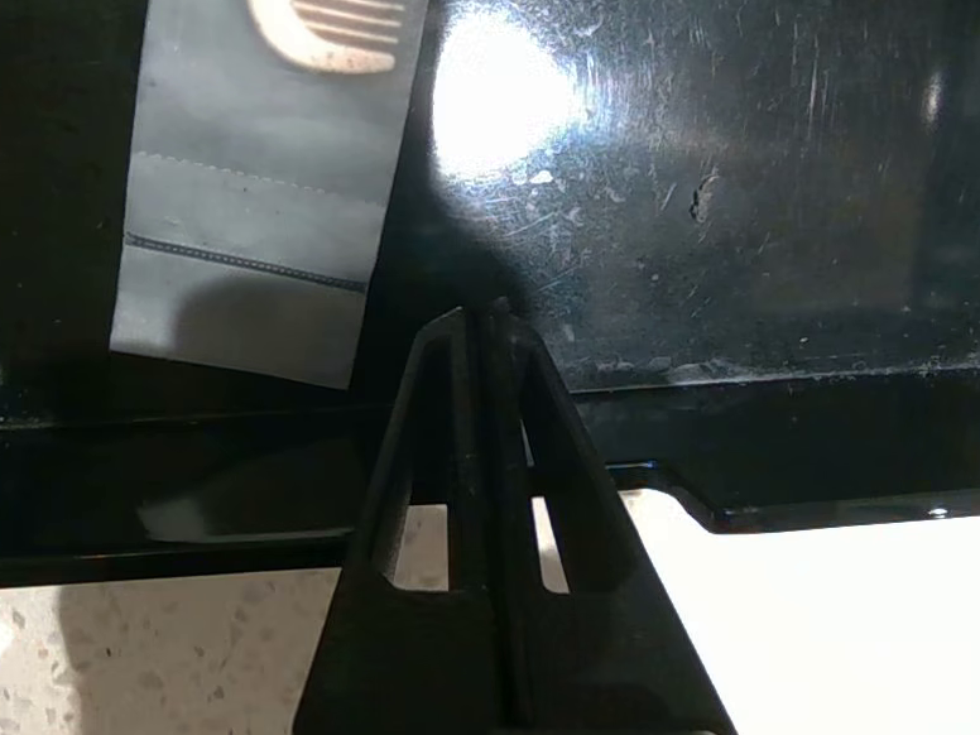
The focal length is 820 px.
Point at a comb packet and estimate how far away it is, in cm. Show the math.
Position in the image: (267, 168)
Edge pixels: (135, 107), (398, 153)
Size in pixels = sqrt((398 - 135)**2 + (153 - 107)**2) = 267 px
Actual size ~ 4.3 cm
Distance = focal length * actual size / size in pixels = 820 * 4.3 / 267 = 13.2 cm
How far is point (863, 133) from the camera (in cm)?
13.9
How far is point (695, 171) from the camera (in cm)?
13.9
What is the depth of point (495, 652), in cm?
7.5
